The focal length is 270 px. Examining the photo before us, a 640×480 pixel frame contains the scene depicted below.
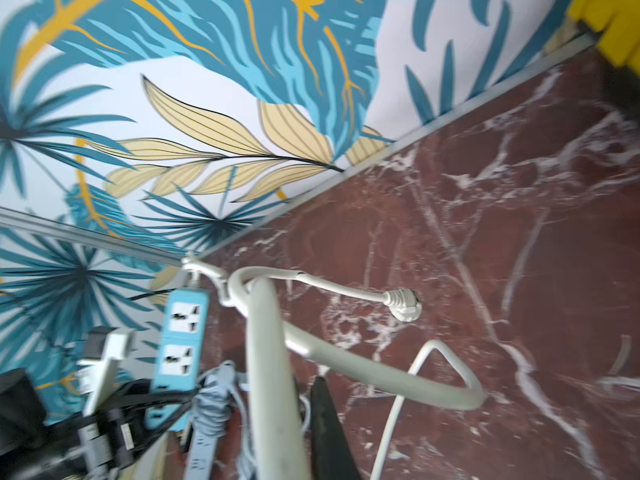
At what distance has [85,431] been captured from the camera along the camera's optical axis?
10.71 inches

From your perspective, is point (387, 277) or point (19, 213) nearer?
point (387, 277)

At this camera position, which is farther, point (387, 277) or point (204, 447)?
point (204, 447)

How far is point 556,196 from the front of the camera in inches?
12.25

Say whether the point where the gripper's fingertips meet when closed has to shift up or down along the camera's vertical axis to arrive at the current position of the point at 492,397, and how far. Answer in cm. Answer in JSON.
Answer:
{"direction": "down", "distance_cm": 10.6}

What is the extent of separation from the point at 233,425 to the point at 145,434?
278 mm

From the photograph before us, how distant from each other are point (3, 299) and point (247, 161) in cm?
65.7

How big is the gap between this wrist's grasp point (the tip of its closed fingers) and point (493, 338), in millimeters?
297

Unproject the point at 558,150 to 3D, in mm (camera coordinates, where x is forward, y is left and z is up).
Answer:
(320, -268, 95)

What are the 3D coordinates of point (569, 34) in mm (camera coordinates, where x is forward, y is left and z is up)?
(353, -309, 239)

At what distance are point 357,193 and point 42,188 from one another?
27.07 inches

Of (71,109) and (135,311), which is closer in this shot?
(71,109)

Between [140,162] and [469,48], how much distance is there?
0.575 meters

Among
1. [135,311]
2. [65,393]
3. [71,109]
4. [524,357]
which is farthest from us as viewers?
[135,311]

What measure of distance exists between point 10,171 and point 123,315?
422mm

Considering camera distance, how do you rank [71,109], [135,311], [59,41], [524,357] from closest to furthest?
[524,357] → [59,41] → [71,109] → [135,311]

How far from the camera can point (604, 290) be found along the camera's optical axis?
0.886ft

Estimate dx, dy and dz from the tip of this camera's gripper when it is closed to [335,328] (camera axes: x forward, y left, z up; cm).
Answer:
(35.1, -3.0, -8.6)

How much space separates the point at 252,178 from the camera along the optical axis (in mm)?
566

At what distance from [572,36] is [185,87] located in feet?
1.688

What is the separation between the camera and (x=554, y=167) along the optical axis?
31.9cm

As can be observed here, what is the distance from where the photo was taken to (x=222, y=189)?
59.0 cm

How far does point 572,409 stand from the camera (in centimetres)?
26.3

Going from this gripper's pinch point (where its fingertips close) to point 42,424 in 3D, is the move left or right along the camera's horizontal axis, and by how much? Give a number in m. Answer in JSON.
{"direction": "left", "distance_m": 0.291}

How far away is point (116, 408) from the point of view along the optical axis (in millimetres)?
290

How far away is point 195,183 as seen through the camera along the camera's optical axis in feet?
1.872

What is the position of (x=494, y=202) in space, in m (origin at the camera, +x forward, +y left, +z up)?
(0.347, -0.214, 0.044)
